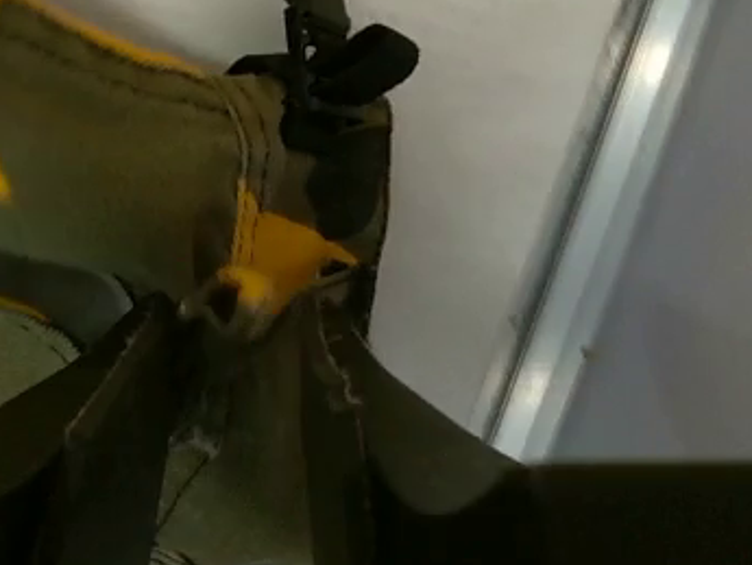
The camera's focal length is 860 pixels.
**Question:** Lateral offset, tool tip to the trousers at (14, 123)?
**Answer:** 40 mm to the left

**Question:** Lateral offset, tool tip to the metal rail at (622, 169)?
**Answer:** 93 mm to the right

